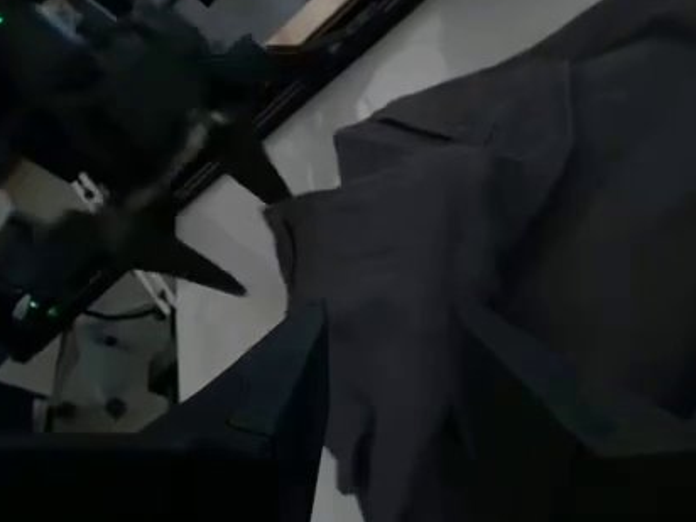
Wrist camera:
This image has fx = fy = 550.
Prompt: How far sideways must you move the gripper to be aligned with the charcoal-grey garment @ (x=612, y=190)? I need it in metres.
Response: Right by 0.126 meters.

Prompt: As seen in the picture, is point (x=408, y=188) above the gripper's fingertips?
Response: Yes.

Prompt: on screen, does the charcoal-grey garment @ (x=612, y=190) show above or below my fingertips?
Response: Above.

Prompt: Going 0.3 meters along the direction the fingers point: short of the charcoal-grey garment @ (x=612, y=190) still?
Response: No.

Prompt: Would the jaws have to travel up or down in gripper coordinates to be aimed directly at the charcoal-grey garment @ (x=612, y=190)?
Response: Down.

